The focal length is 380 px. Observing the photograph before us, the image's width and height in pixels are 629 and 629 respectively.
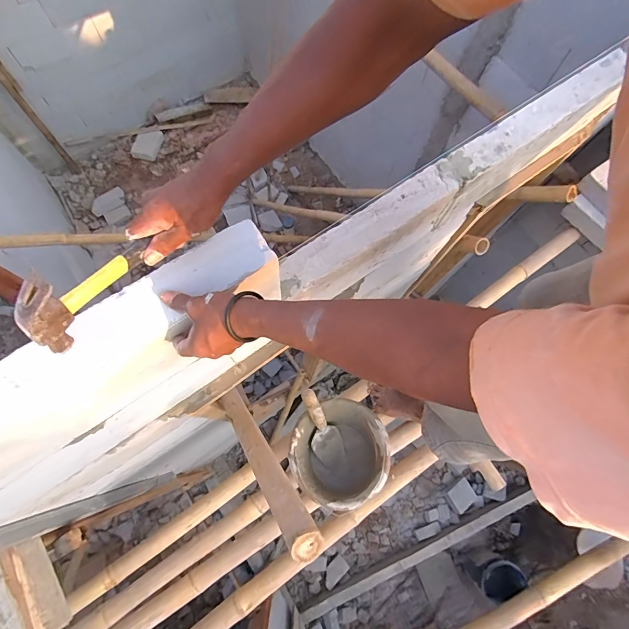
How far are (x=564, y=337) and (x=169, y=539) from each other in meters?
1.177

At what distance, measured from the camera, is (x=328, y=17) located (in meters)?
0.356

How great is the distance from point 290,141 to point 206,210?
0.400 feet

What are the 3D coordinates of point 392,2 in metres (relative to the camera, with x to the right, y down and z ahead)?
(0.067, -0.269, 0.331)

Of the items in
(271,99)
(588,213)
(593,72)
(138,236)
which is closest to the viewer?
(271,99)

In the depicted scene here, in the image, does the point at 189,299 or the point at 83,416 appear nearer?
the point at 189,299

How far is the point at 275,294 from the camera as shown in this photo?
0.628 m

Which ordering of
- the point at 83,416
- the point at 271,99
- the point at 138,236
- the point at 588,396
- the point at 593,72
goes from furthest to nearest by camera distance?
1. the point at 593,72
2. the point at 83,416
3. the point at 138,236
4. the point at 271,99
5. the point at 588,396

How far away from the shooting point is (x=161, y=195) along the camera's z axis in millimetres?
426

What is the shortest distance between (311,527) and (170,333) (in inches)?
14.88

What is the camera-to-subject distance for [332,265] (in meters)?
0.750

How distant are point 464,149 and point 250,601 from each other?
126.2 cm

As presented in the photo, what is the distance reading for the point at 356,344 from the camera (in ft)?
1.112

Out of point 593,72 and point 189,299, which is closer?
point 189,299

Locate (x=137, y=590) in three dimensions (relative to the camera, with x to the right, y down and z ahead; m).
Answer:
(-0.483, 0.752, 1.044)

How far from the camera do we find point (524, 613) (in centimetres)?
113.6

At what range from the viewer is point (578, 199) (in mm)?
1362

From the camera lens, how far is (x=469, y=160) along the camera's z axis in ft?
2.788

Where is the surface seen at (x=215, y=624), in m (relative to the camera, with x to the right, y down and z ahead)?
(-0.261, 0.818, 1.012)

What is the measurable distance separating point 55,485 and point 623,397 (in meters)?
0.970

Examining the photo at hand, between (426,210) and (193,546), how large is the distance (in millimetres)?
1083

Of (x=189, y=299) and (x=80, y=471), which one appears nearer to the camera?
(x=189, y=299)

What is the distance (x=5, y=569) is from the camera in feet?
2.658
